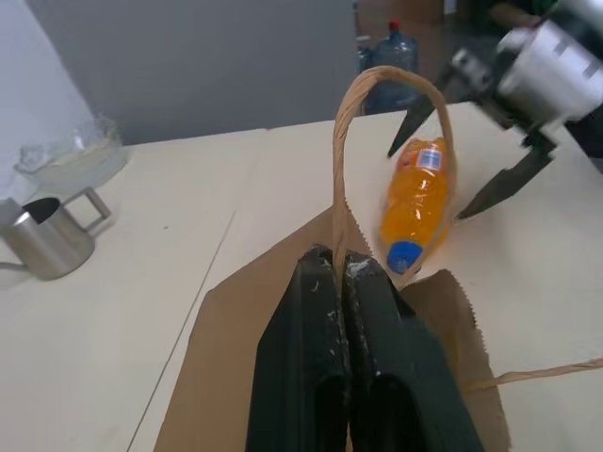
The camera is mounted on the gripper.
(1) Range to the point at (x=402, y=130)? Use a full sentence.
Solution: The distance from the camera to the point at (x=402, y=130) is 31.0 centimetres.
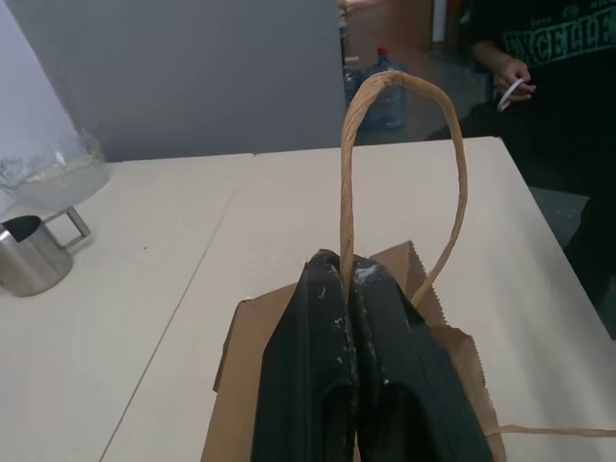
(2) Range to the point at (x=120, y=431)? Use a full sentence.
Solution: The distance from the camera to the point at (x=120, y=431) is 30.1 centimetres.
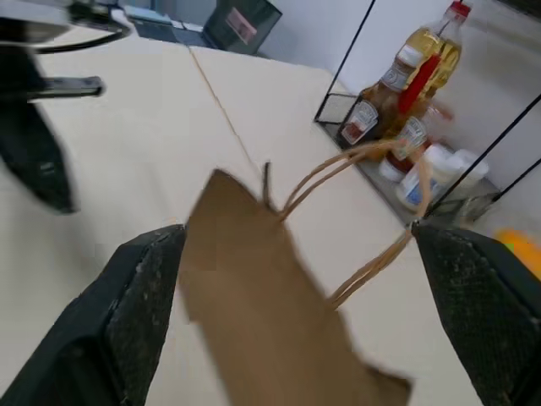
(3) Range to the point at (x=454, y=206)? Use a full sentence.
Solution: The distance from the camera to the point at (x=454, y=206) is 54.0 centimetres.
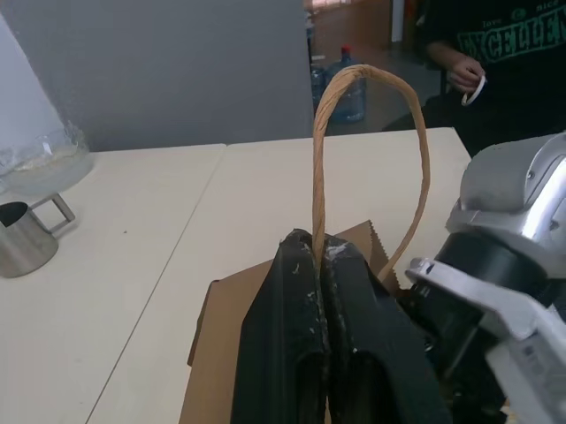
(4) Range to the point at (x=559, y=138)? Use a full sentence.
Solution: The distance from the camera to the point at (x=559, y=138) is 15.8 centimetres.
